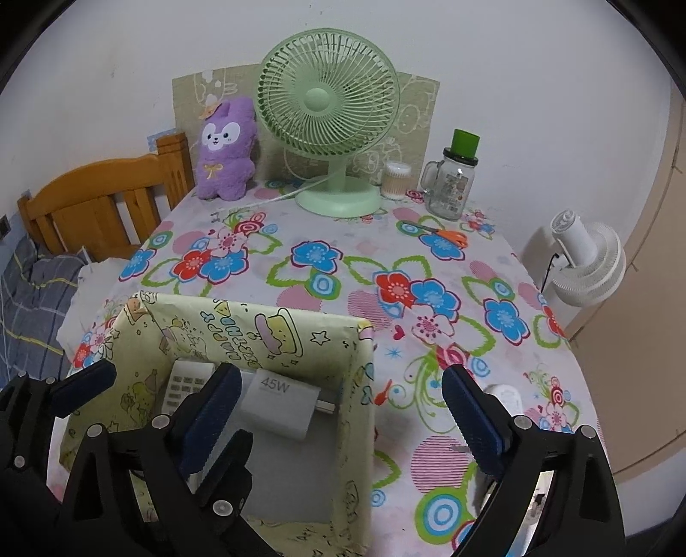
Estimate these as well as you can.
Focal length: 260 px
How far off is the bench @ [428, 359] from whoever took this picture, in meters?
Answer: About 0.268 m from the camera.
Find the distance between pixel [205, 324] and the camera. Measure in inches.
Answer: Looks like 7.2 in.
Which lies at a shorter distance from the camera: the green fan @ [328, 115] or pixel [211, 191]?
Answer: Closer: the green fan @ [328, 115]
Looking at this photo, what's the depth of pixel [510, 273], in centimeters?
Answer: Somewhere near 39.5 cm.
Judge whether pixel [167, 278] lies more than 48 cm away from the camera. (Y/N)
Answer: N
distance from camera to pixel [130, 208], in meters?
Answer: Depth: 0.541 m.
